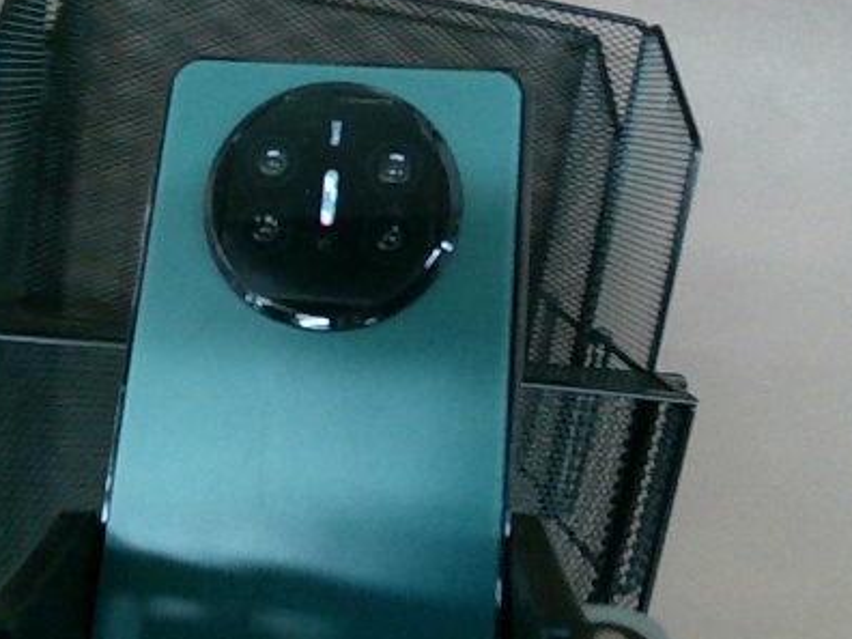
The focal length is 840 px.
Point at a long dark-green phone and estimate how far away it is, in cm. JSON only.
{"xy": [300, 594], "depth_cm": 14.1}
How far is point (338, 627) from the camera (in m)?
0.140
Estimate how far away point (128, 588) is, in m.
0.141
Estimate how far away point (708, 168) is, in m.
0.438
